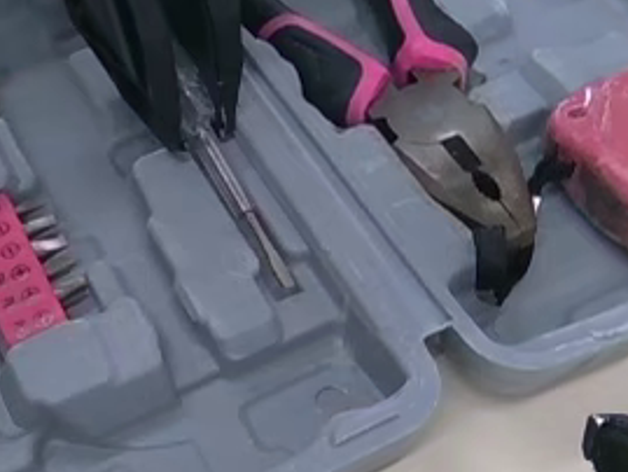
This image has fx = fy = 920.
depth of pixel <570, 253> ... 24.2 cm
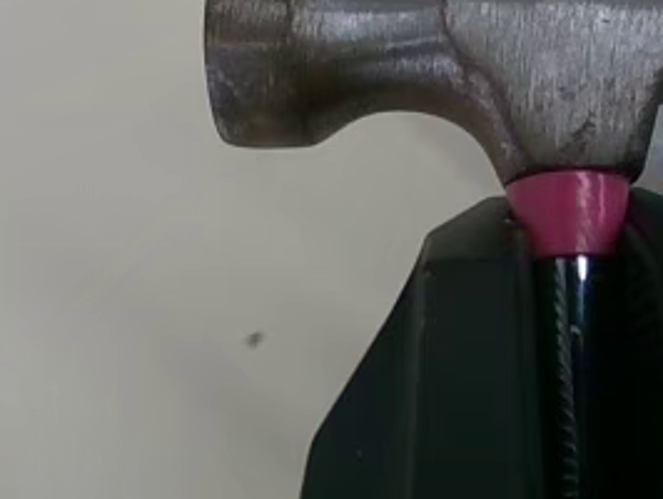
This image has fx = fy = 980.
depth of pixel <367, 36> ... 9.5 cm
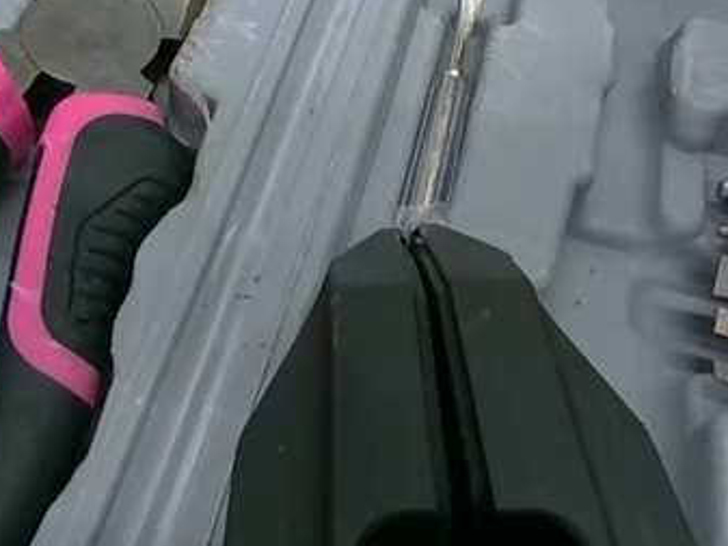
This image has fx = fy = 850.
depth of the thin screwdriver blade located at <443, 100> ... 12.5 cm
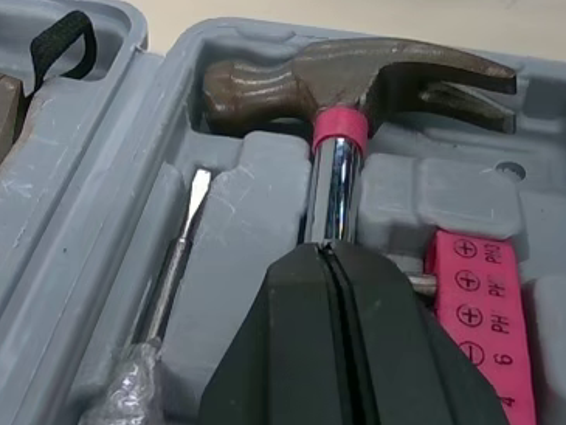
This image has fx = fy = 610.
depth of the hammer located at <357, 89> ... 14.2 cm
